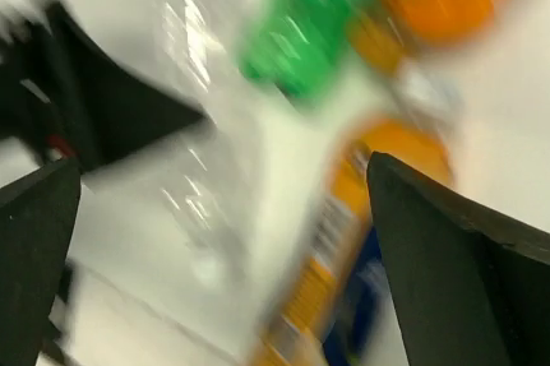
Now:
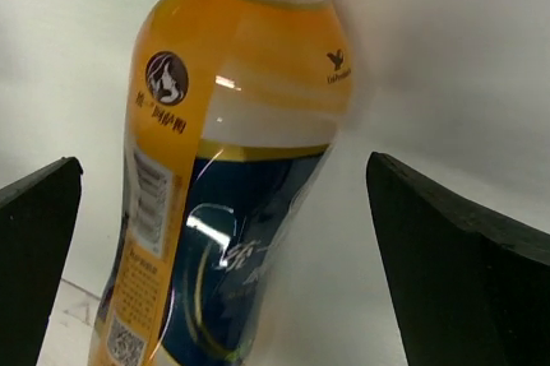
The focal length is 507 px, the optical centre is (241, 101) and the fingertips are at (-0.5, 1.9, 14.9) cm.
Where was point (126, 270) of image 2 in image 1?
[300, 280]
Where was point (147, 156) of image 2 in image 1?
[335, 198]
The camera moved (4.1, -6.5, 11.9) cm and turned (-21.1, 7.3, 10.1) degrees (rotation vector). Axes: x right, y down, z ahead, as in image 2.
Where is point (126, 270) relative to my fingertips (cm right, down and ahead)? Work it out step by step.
In image 1: (300, 280)
Lens distortion: small
Without the rotation = (300, 280) rotated by (21.1, -7.3, -10.1) degrees = (246, 80)
Disparity in y = 80 - 270 = -190 px
Pixels from centre = 80 - 101 = -21 px
Depth = (focal length * move down - pixels from centre * move ahead) / disparity = (507 * (-6.5) - (-21) * 11.9) / (-190) = (-3295.5 - (-249.9)) / (-190) = -3045.6 / (-190) = 16.0 cm
Right of the camera = (x - centre x) * depth / focal length = (126 - 241) * 16.0 / 507 = -3.6 cm
Down from the camera = (y - centre y) * depth / focal length = (270 - 101) * 16.0 / 507 = 5.3 cm
Offset = (right, down, depth) - fingertips = (-3.6, 5.3, 16.0) - (-0.5, 1.9, 14.9) = (-3.1, 3.4, 1.1) cm
Is that point where the fingertips would close? no
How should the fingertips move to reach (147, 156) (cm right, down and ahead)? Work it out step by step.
In image 1: (335, 198)
Lens distortion: small
Without the rotation = (335, 198) rotated by (21.1, -7.3, -10.1) degrees = (268, -2)
Disparity in y = -2 - 156 = -158 px
Pixels from centre = -2 - 101 = -103 px
Depth = (focal length * move down - pixels from centre * move ahead) / disparity = (507 * (-6.5) - (-103) * 11.9) / (-158) = (-3295.5 - (-1225.7)) / (-158) = -2069.8 / (-158) = 13.1 cm
Right of the camera = (x - centre x) * depth / focal length = (147 - 241) * 13.1 / 507 = -2.4 cm
Down from the camera = (y - centre y) * depth / focal length = (156 - 101) * 13.1 / 507 = 1.4 cm
Offset = (right, down, depth) - fingertips = (-2.4, 1.4, 13.1) - (-0.5, 1.9, 14.9) = (-1.9, -0.5, -1.8) cm
Is that point where the fingertips would close? maybe
